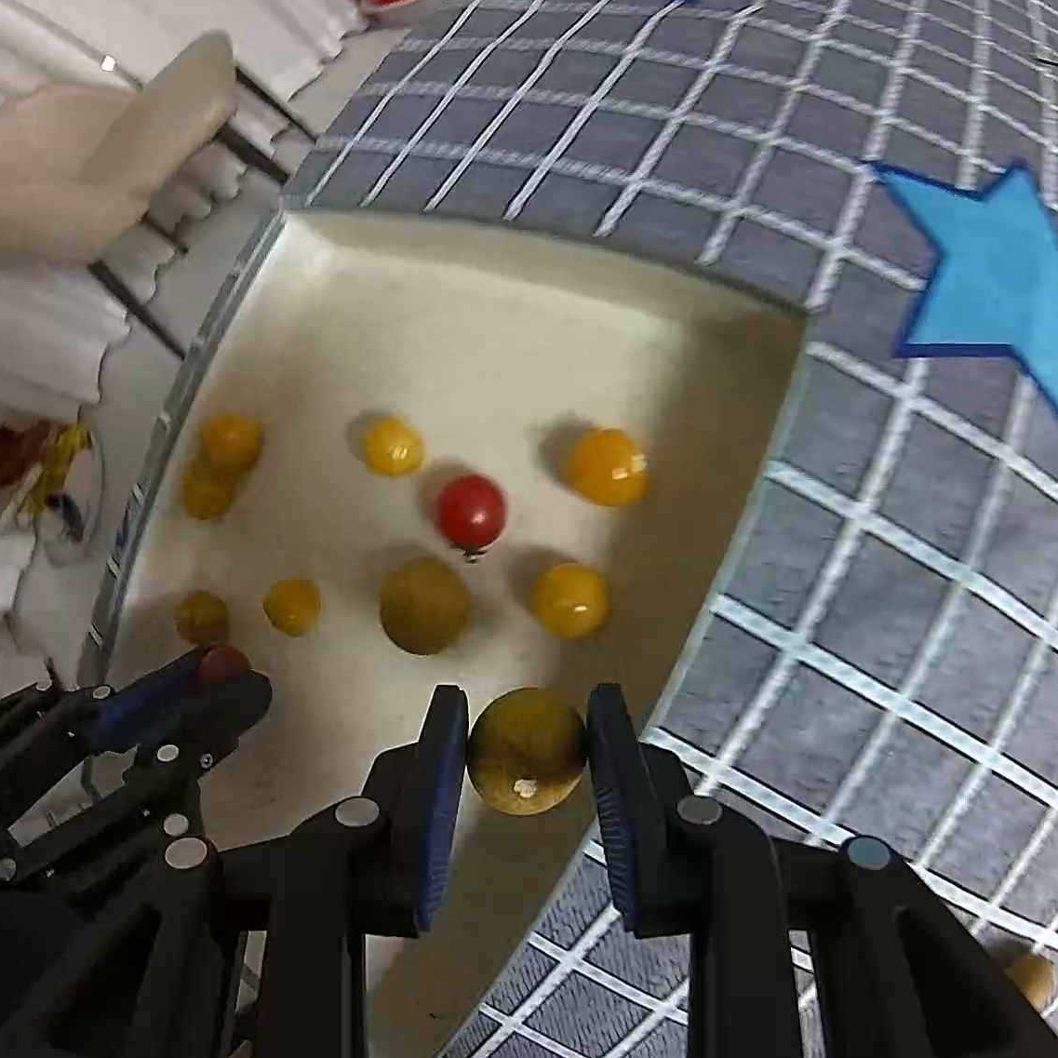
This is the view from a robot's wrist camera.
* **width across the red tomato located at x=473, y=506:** 2.1 centimeters
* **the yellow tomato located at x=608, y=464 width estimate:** 2.2 centimeters
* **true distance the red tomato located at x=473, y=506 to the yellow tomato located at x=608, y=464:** 3.9 centimeters
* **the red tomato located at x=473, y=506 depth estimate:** 15.9 centimeters
